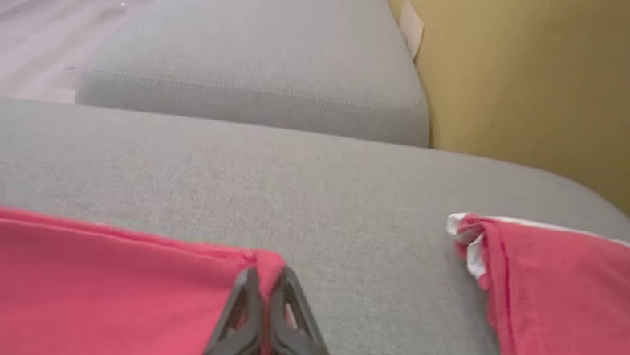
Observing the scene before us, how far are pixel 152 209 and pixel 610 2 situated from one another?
0.499 metres

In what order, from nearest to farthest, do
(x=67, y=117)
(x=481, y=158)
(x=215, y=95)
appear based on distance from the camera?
(x=67, y=117) < (x=481, y=158) < (x=215, y=95)

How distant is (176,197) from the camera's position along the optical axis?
0.293 m

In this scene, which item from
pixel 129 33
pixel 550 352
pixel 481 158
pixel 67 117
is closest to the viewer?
pixel 550 352

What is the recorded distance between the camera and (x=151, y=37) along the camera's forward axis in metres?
0.648

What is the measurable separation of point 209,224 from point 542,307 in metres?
0.209

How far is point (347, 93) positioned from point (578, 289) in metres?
0.438

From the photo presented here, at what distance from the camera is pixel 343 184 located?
0.354 metres

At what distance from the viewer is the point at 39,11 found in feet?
5.896

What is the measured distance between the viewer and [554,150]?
1.818ft

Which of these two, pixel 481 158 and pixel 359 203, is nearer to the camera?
pixel 359 203

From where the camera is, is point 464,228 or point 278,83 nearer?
point 464,228

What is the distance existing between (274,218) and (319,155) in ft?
0.386

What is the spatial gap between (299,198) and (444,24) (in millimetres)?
554

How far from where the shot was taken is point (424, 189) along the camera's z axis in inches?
14.66

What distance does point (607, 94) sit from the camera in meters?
0.512

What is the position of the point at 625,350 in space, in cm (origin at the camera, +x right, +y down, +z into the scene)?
(16.6, 9.2, 21.5)

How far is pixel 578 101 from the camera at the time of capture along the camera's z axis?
0.520 metres

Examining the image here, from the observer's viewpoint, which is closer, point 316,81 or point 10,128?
point 10,128

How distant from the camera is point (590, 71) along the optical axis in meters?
0.501

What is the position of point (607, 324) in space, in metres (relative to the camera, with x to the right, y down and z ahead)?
(0.161, 0.081, 0.224)

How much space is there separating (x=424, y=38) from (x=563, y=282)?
2.271ft

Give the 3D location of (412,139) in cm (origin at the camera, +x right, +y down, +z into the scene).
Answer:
(14.5, -5.5, 64.2)
